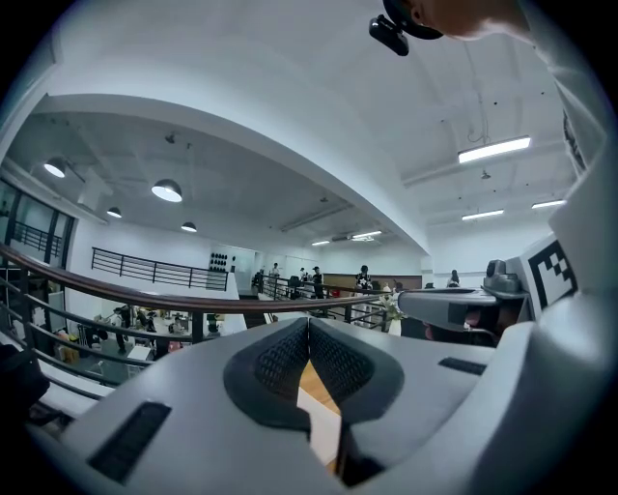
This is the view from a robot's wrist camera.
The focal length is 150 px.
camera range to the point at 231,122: 767 mm
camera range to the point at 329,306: 1183 mm
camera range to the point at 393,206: 2285 mm
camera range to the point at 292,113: 1119 mm
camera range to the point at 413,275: 4340 mm
